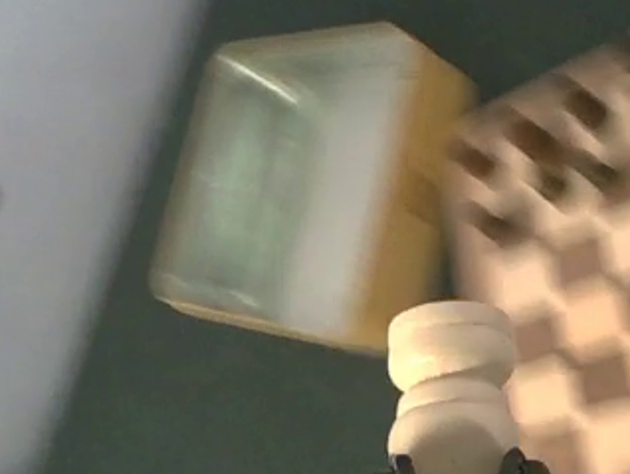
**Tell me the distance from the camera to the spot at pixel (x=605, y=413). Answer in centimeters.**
32.8

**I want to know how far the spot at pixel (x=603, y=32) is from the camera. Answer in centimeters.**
40.4

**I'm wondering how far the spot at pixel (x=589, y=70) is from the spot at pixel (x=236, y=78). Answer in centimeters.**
27.9

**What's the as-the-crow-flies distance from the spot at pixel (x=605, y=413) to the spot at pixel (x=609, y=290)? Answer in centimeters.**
5.5

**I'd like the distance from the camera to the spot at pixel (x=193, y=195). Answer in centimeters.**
56.1

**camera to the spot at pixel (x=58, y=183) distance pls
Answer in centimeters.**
76.0

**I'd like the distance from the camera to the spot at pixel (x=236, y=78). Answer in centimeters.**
57.6

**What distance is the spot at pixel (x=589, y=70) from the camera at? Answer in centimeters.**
37.7

